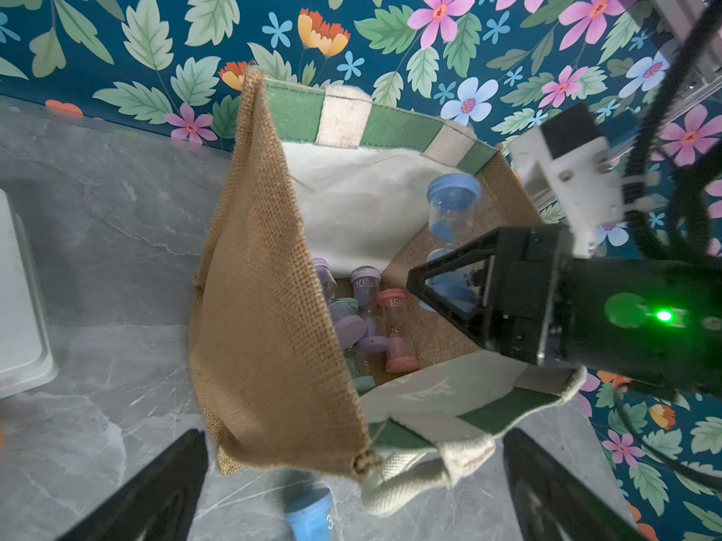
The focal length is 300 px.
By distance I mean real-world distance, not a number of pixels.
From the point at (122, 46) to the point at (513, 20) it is 45.0 centimeters.
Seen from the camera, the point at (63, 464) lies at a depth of 22.3 centimeters.
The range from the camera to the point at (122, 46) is 31.2 centimeters.
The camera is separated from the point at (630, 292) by 13.1 centimeters.
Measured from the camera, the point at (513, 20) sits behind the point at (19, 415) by 16.0 centimeters.
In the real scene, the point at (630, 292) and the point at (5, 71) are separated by 54.8 centimeters, point to point.
